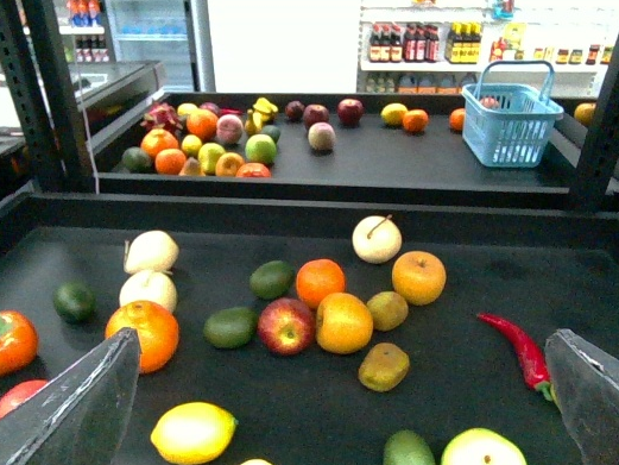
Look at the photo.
With x increasing rightward in the image, would sorting the list [the dark avocado, the red chili at (520, 350)] by ascending x leave it unchanged?
Yes.
If you were moving the lemon instead, would you move it left or right, as the camera sees it, to put it dead centre?
Right.
To push the red chili at (520, 350) off the farther of the photo's left and right edges, which side of it do I poke, right or left?
Right.
Scanning the photo from top to bottom, do you reach the dark avocado after the lemon?
No.
